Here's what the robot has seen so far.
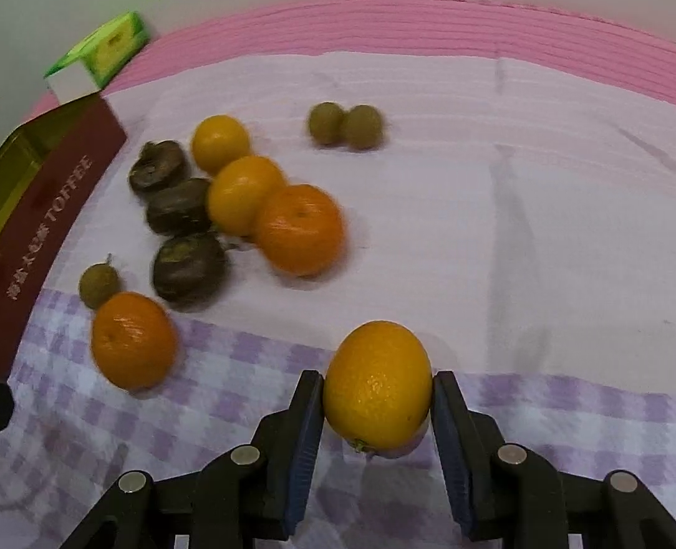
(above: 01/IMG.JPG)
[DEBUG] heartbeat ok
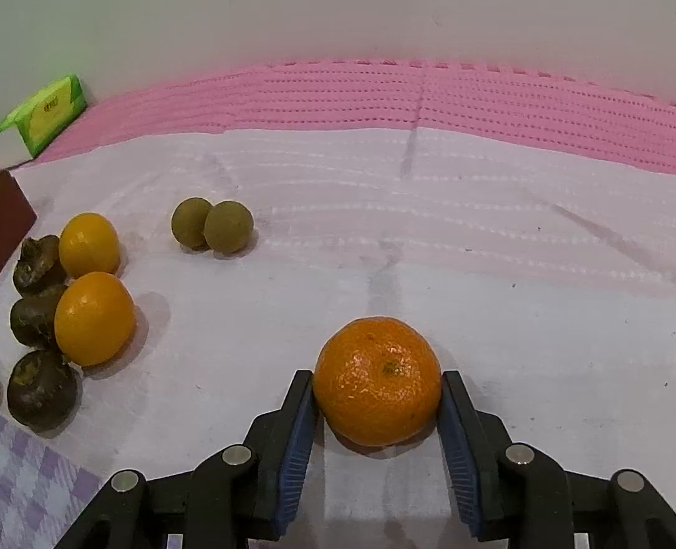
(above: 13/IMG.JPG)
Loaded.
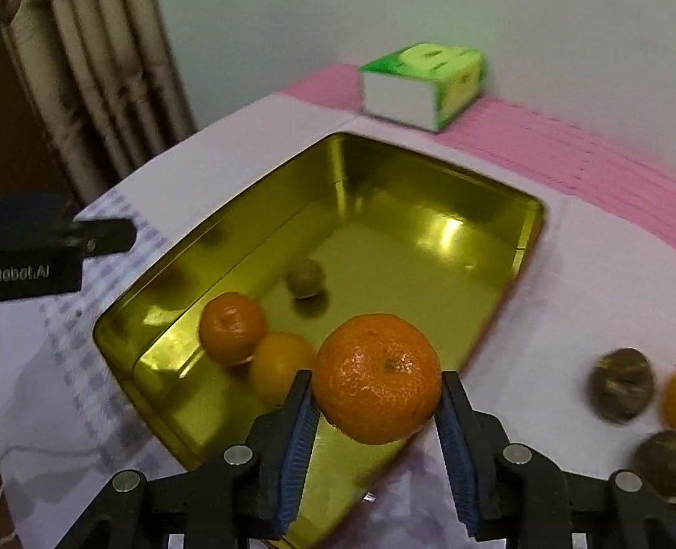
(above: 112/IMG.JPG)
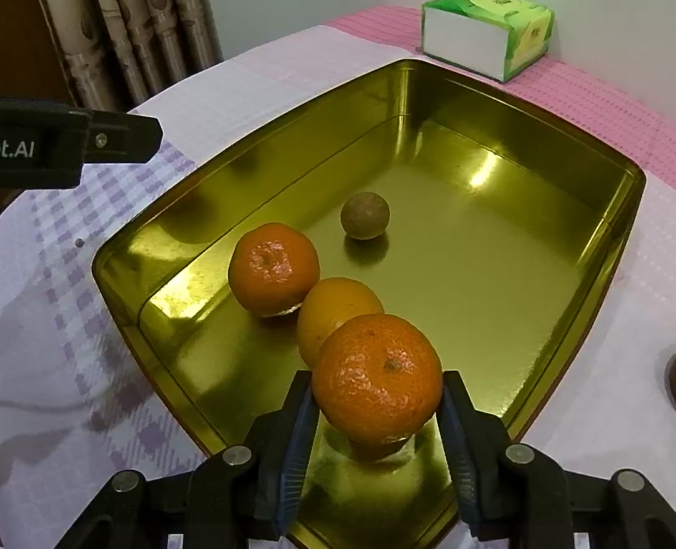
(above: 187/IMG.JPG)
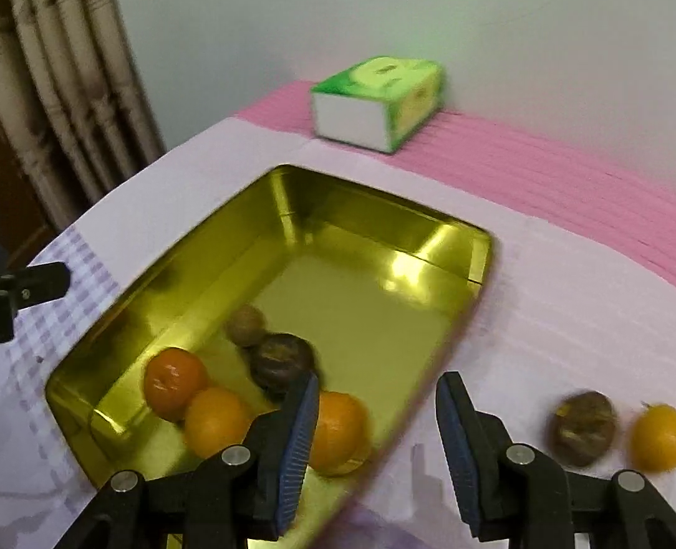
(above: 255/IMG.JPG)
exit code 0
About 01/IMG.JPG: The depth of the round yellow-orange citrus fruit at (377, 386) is 10.2 cm.
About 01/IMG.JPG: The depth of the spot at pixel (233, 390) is 14.8 cm.
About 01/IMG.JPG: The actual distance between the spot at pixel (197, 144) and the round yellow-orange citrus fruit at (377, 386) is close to 16.9 cm.
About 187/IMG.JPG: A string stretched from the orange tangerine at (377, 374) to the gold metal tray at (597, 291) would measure 9.5 cm.
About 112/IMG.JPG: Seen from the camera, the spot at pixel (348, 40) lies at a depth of 51.2 cm.
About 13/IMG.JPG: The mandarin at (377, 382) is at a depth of 9.9 cm.
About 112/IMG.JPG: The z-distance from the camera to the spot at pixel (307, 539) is 15.0 cm.
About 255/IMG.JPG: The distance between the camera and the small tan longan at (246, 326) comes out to 22.3 cm.
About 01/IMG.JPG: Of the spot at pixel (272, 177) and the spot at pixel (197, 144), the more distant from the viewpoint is the spot at pixel (197, 144).
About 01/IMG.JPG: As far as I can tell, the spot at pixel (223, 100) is 27.4 cm from the camera.
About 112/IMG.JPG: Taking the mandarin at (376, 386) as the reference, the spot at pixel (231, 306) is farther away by 10.9 cm.
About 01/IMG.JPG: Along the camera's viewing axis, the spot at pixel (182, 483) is 7.4 cm out.
